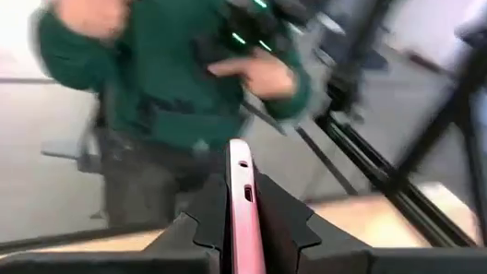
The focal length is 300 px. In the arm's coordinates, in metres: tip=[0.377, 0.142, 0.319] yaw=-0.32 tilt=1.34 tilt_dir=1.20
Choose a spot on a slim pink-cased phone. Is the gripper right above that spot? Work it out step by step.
Slim pink-cased phone: pixel (242, 222)
Spot straight below the gripper: (245, 190)
Offset right in the picture: about -0.006 m
Offset up in the picture: about -0.025 m
Picture right, in the arm's axes = (cos(yaw), sin(yaw)) = (cos(-0.32), sin(-0.32)) = (0.949, -0.315)
Picture up, in the arm's axes = (-sin(yaw), cos(yaw)) = (0.315, 0.949)
Move = offset right * picture right + offset up * picture up = -0.006 * (0.949, -0.315) + (-0.025) * (0.315, 0.949) = (-0.014, -0.022) m
Target = tip + move = (0.377, 0.142) + (-0.014, -0.022) = (0.363, 0.120) m
Distance to move = sqrt((-0.014)^2 + (-0.022)^2) = 0.026 m
Lined up (within 0.02 m)? 0.026 >= 0.02, so no
